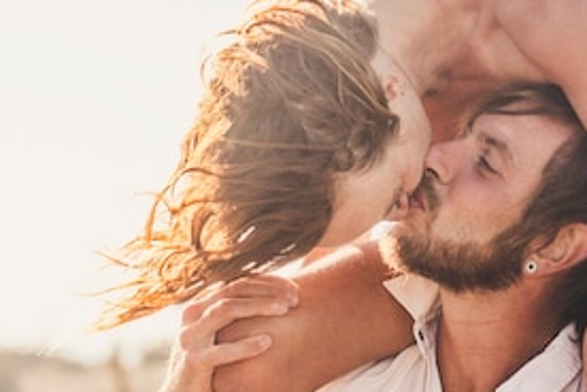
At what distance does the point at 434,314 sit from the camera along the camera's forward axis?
11.7ft

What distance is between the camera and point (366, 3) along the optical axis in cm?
369

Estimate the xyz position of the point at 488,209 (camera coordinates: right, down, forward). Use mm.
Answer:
(377, 26, 3296)

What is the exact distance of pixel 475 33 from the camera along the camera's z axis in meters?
3.74

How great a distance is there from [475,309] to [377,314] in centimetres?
26

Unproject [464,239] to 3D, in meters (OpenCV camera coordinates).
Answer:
(0.33, 0.08, 3.28)

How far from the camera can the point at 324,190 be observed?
327 centimetres

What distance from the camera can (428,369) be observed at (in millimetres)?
3444

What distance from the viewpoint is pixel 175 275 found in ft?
11.2

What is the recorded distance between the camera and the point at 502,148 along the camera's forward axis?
3304mm

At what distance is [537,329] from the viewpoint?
343cm

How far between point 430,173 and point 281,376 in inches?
20.2

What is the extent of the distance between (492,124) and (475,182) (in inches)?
4.6

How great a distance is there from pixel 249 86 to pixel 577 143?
67 centimetres

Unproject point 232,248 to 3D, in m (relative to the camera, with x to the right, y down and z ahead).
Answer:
(-0.12, 0.10, 3.32)

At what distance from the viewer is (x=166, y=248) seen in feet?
11.2

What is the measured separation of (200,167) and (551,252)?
2.31 ft

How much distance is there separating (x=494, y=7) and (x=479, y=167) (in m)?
0.54
